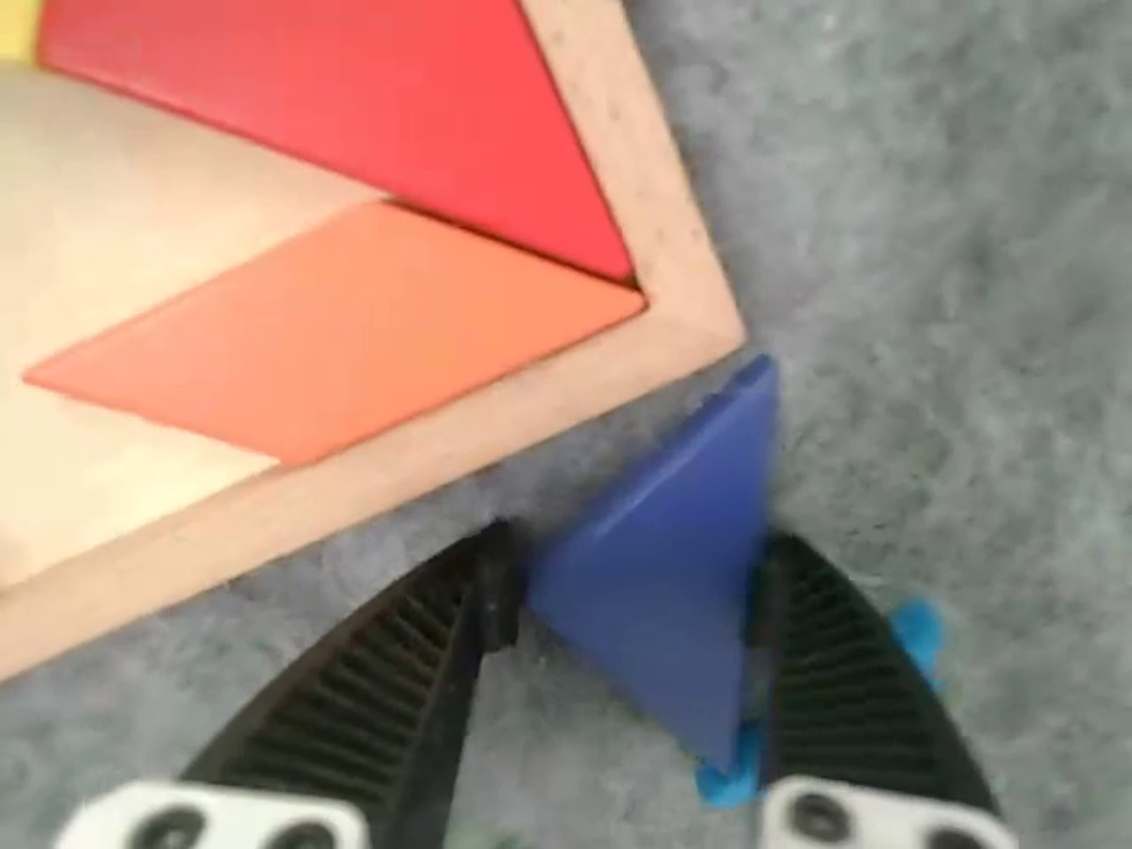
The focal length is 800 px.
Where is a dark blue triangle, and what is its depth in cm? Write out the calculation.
Pixel: (664, 529)
Opposite edges: (556, 539), (752, 563)
Apparent size = sqrt((752 - 556)**2 + (563 - 539)**2) = 197 px
Real size ~ 2.7 cm
Distance from the camera = focal length * real size / apparent size = 800 * 2.7 / 197 = 11.0 cm
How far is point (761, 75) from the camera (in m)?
0.099
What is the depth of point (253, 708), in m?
0.085
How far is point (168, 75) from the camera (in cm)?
8.5
